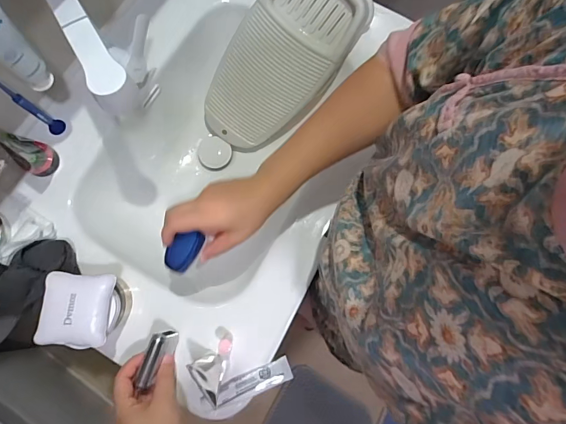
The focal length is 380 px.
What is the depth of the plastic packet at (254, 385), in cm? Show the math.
Edge pixels: (215, 398), (290, 367)
Physical span: about 10.8 cm
Apparent span = sqrt((290 - 215)^2 + (398 - 367)^2) = 81 px
Distance from the camera = focal length * physical span / apparent span = 380 * 10.8 / 81 = 50.7 cm
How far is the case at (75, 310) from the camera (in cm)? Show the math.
Edge pixels: (40, 312), (116, 312)
Physical span: about 9.0 cm
Apparent span = 116 - 40 = 76 px
Distance from the camera = focal length * physical span / apparent span = 380 * 9.0 / 76 = 45.0 cm
